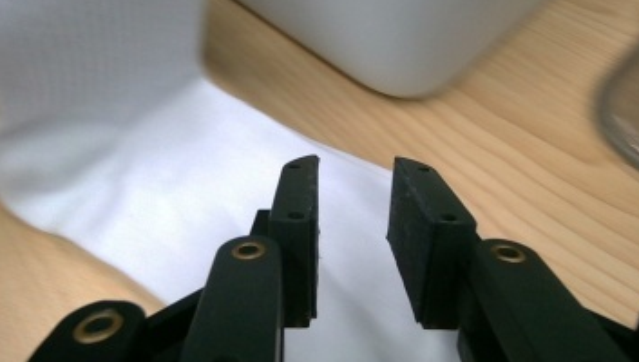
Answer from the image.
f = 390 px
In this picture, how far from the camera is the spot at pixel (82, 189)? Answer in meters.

It's roughly 0.160 m from the lens.

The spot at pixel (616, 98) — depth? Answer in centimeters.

Approximately 18.4 cm.

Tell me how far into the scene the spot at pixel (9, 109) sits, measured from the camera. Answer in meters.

That's 0.148 m.

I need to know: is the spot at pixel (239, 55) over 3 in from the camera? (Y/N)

Y

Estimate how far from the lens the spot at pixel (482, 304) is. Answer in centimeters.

Somewhere near 6.3 cm.

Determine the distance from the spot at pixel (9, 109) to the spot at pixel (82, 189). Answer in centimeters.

3.8 cm or so.

